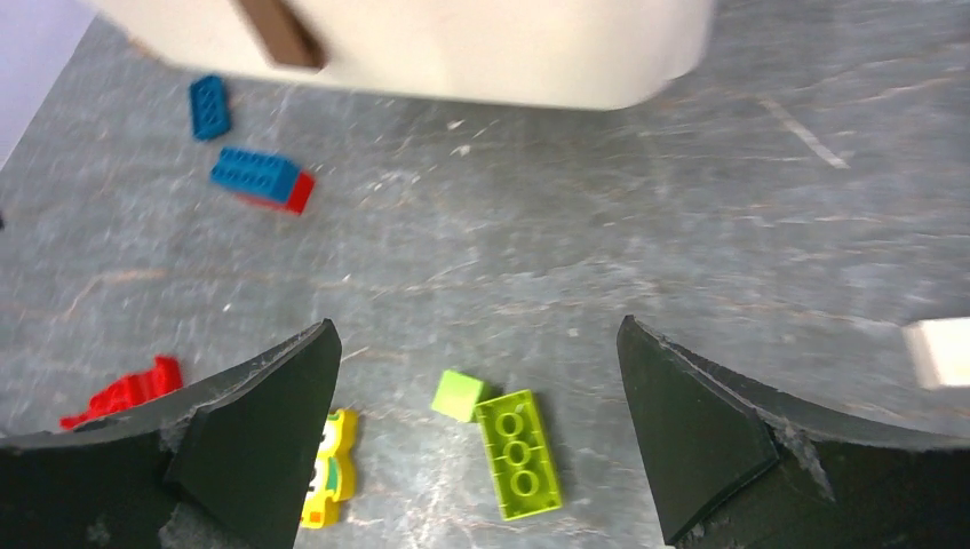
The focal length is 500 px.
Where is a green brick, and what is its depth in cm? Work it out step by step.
Location: (507, 414)
Endpoints: (503, 397), (534, 514)
Apparent size = √((534 - 503)² + (514 - 397)²) = 121 px
Physical size ≈ 6.4 cm
Distance = focal length · physical size / apparent size = 500 · 6.4 / 121 = 26.4 cm
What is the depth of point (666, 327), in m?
0.29
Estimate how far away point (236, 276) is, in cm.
39.2
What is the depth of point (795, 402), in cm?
8.6
